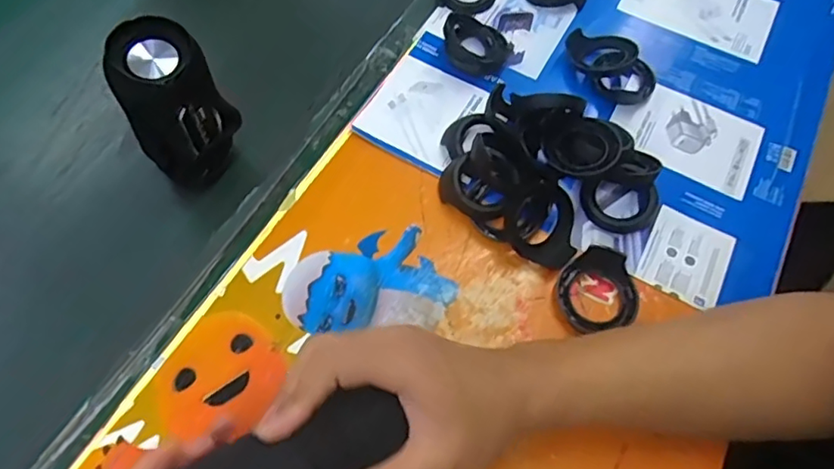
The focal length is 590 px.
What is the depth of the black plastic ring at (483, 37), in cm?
56.7
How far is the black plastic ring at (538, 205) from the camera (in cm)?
47.4
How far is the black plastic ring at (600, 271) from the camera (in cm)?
45.0
